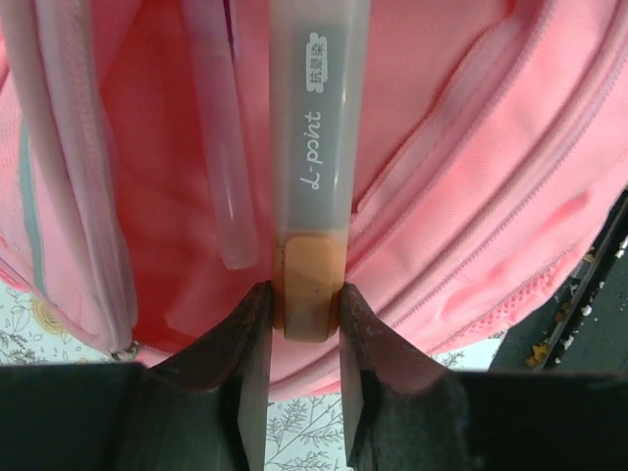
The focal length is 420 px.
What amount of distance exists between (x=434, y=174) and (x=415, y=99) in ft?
0.079

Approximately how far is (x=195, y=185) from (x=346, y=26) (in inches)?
3.69

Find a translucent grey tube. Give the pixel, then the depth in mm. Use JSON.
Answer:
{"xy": [318, 128], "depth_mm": 104}

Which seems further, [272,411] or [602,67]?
[272,411]

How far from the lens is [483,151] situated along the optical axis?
0.130 meters

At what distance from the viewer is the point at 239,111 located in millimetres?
153

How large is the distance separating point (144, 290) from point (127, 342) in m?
0.034

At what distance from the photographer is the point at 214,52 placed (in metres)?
0.147

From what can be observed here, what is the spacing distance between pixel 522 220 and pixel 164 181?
13.5 cm

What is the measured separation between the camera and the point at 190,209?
0.551 feet

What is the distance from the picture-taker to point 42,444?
0.031 metres

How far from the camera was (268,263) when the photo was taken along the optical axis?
0.167 metres

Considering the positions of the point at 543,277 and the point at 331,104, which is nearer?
the point at 331,104

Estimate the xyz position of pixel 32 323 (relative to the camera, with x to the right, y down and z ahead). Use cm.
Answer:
(-23.5, 7.3, 34.8)

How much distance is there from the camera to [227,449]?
0.063 meters

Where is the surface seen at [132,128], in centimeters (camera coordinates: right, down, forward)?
(-7.1, -4.2, 16.5)

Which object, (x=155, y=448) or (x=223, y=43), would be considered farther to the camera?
(x=223, y=43)

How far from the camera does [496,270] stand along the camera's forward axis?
0.589 ft
